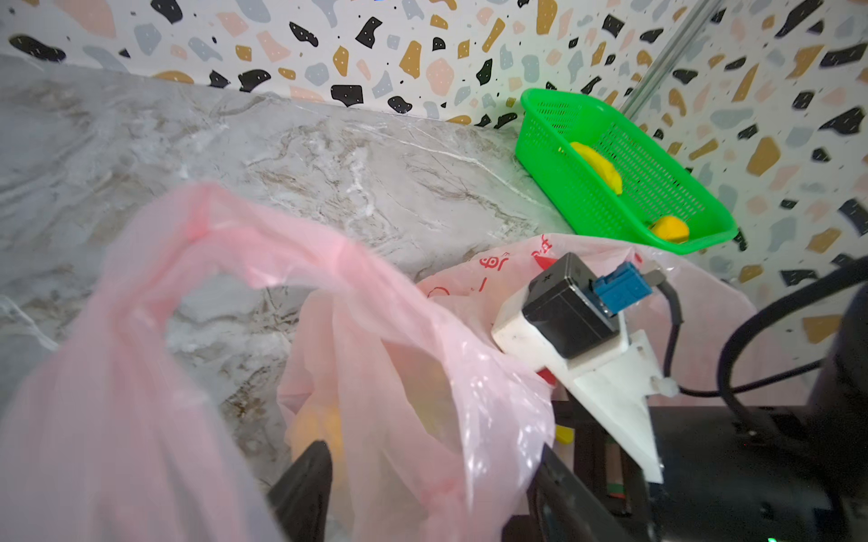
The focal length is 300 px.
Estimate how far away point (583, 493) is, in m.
0.065
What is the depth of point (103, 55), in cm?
40.6
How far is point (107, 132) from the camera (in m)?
0.349
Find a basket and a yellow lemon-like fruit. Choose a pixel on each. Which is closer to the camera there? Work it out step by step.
Basket: pixel (565, 117), depth ≈ 62.3 cm
Yellow lemon-like fruit: pixel (670, 228), depth ≈ 50.9 cm
Depths: 50.9 < 62.3
Closer: yellow lemon-like fruit
